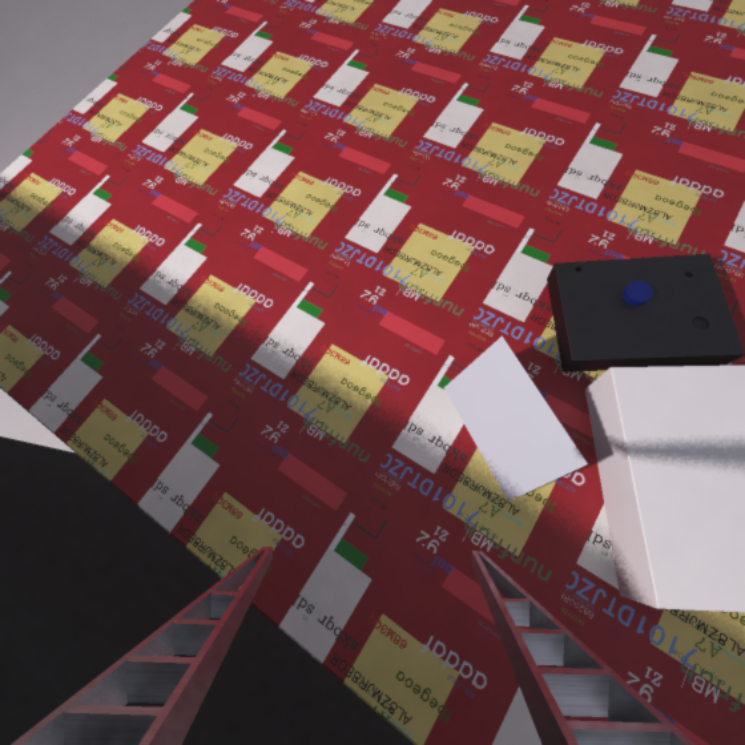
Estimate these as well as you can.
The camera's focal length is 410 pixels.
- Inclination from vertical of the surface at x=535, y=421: 37°
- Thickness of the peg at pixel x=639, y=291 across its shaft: 2.0 centimetres
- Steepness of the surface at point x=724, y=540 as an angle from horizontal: 0°
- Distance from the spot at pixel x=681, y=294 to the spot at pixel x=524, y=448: 18.7 centimetres
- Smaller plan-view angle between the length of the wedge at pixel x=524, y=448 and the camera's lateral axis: 65°
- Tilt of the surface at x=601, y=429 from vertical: 0°
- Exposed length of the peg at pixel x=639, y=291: 0.7 centimetres
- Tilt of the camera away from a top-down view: 22°
